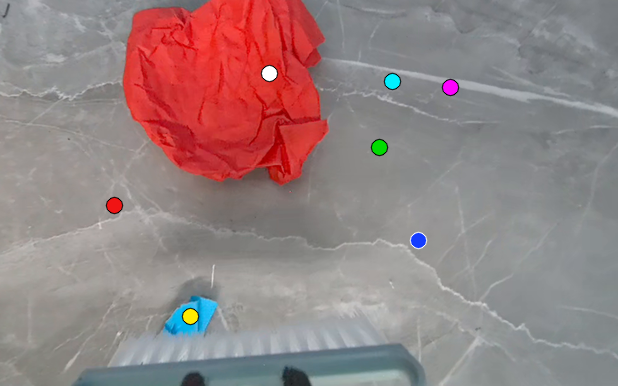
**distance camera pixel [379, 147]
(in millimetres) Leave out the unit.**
239

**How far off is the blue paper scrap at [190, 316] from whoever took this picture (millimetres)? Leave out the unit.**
212

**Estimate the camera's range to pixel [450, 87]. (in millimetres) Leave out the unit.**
245

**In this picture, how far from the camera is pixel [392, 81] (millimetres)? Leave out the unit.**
245

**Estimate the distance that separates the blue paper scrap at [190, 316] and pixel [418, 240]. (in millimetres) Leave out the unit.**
121

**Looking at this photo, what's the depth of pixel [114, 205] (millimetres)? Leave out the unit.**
232

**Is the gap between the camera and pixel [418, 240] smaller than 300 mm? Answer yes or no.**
yes

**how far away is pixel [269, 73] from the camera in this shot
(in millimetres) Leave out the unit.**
220

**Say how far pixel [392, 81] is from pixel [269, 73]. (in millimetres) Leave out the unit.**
71

